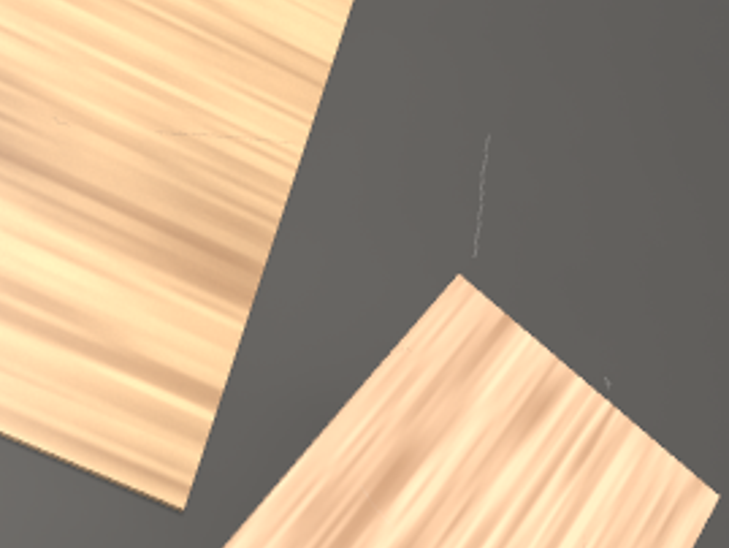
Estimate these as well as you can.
Operator: Which one is less deep in the scene, pixel (44,400) or pixel (323,161)?
A) pixel (44,400)
B) pixel (323,161)
Robot: A
Operator: How far does the camera sit from pixel (182,169)?
A) 21.2 centimeters
B) 31.5 centimeters
C) 14.3 centimeters
D) 9.6 centimeters
Robot: B
Operator: distance camera pixel (39,126)
A) 63.8 centimeters
B) 30.4 centimeters
Robot: B
Operator: Please report the distance between the lens and pixel (128,278).
A) 29.2 centimeters
B) 17.3 centimeters
Robot: A
Operator: what depth is pixel (630,335) at
A) 69.2 centimeters
B) 272.3 centimeters
C) 34.9 centimeters
D) 137.3 centimeters
Robot: C
Operator: How far is pixel (210,226) from me, looking through this camera?
A) 30.9 centimeters
B) 51.4 centimeters
Robot: A
